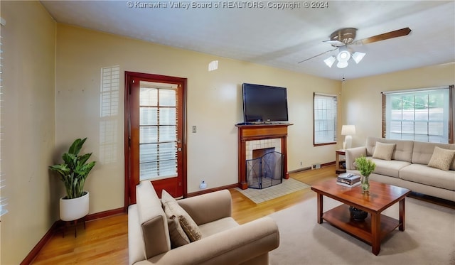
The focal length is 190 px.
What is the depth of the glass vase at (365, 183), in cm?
233.0
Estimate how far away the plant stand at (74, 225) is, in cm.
237.5
